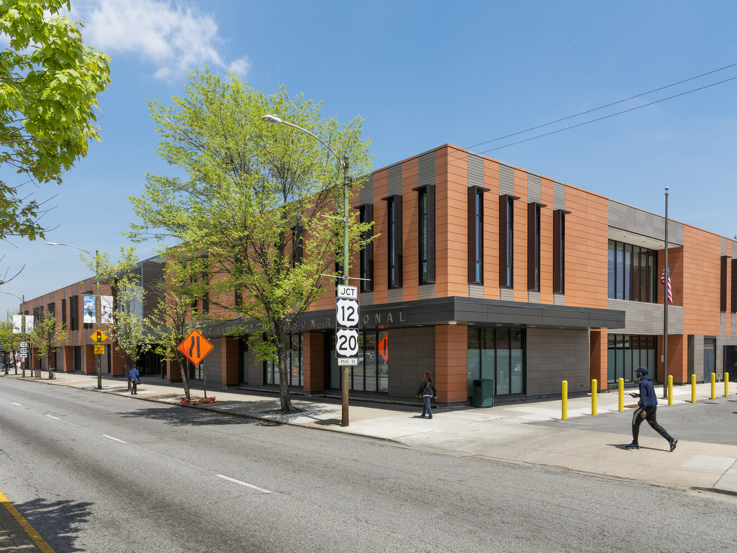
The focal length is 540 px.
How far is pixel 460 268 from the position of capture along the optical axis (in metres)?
20.9

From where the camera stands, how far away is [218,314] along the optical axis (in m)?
21.4

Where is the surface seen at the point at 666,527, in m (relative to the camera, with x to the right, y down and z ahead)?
(4.06, 3.42, 7.30)

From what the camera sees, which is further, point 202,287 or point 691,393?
point 691,393

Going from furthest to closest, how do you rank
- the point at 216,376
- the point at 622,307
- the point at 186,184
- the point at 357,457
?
the point at 216,376, the point at 622,307, the point at 186,184, the point at 357,457

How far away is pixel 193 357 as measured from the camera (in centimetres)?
2294

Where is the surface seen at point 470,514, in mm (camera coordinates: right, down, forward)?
(1503, 3489, 7946)

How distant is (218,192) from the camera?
19535 mm

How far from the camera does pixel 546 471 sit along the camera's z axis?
36.3ft

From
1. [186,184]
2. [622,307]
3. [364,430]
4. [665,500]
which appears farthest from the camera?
[622,307]

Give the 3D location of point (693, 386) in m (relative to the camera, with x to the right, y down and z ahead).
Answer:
(14.21, 4.80, 23.35)

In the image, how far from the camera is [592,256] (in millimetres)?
27190

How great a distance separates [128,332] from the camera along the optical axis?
3721 centimetres

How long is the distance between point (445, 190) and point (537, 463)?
11608mm

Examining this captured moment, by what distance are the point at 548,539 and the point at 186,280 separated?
73.3 feet

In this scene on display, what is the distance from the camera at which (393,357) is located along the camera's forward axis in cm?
2338

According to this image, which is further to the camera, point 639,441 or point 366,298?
point 366,298

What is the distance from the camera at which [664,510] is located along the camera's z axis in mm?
8099

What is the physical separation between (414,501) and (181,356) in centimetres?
2804

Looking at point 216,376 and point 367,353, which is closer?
point 367,353

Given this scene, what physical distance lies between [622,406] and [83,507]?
61.4 feet

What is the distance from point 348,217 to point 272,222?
282cm

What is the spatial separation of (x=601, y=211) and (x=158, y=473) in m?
24.5
